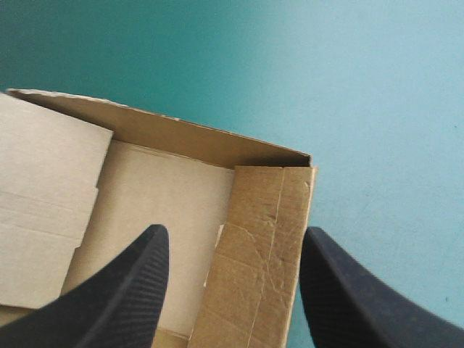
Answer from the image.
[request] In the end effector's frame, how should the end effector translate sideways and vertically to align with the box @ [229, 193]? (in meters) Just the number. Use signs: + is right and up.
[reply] (-0.004, -0.081)
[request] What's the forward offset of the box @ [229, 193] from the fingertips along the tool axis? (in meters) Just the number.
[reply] 0.205
